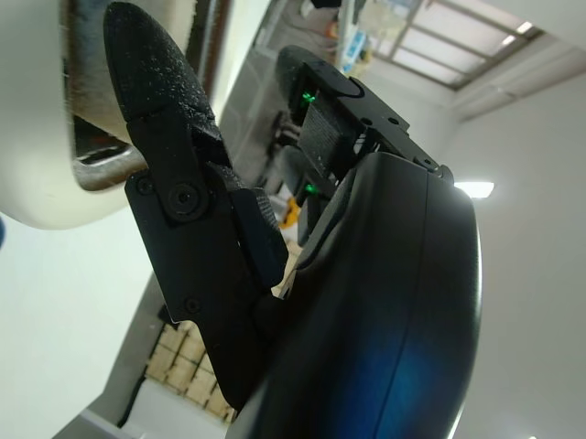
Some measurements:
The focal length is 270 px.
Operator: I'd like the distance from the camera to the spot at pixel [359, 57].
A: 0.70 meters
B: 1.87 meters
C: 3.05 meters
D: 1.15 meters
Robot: B: 1.87 meters
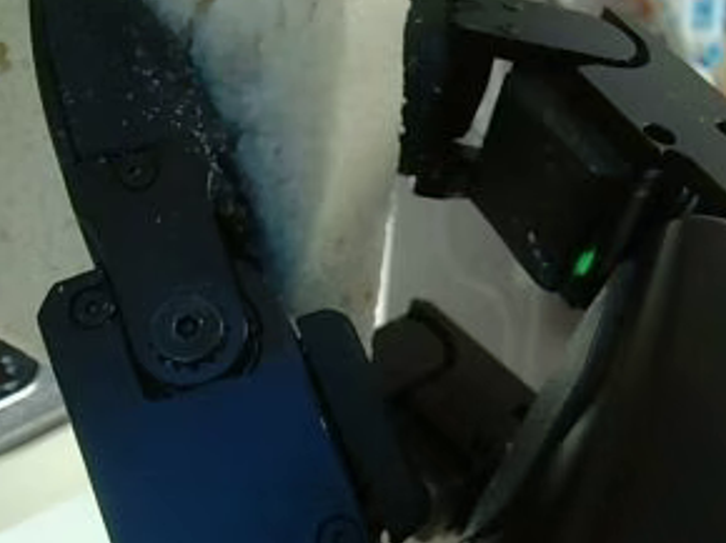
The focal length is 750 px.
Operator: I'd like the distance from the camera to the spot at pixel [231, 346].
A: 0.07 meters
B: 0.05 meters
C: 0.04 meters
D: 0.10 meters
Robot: A: 0.07 meters
